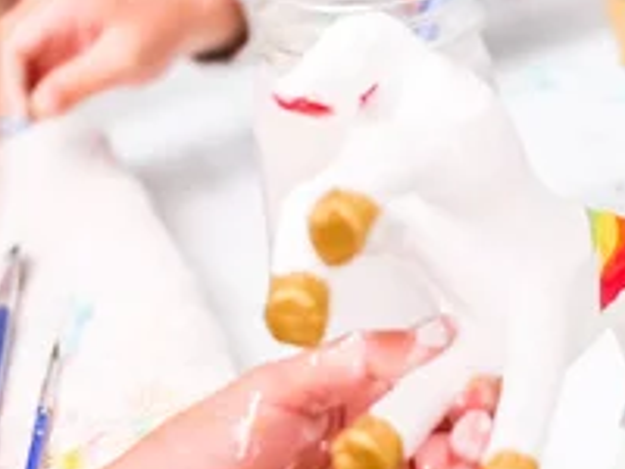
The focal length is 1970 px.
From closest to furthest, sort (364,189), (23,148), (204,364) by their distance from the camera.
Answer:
1. (364,189)
2. (204,364)
3. (23,148)

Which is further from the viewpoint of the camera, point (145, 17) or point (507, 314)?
point (145, 17)

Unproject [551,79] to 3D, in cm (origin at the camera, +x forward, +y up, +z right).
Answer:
(82, 6, 10)

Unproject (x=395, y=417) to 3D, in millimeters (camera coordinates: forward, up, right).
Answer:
(453, -42, 19)

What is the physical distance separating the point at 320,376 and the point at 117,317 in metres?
0.15

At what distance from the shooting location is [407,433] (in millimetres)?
454

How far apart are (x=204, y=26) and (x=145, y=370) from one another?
0.23 m

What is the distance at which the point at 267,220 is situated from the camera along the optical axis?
2.14ft

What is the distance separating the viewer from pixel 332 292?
1.49 ft

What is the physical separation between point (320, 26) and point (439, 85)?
0.19 meters

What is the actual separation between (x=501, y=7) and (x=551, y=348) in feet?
1.50

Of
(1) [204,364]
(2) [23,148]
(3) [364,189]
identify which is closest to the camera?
(3) [364,189]

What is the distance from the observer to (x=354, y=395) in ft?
1.71

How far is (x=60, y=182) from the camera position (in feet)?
2.41

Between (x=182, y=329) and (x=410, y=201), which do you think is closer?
(x=410, y=201)

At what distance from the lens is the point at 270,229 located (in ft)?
2.06

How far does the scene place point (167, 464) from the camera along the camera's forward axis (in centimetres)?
53

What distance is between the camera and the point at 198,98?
0.84 m

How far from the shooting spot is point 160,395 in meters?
0.62

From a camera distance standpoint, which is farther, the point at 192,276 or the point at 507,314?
the point at 192,276

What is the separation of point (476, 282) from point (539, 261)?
0.02 metres

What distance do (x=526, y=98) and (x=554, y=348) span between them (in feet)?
1.18

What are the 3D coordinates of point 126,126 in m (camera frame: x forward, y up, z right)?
(0.81, 0.04, -0.08)
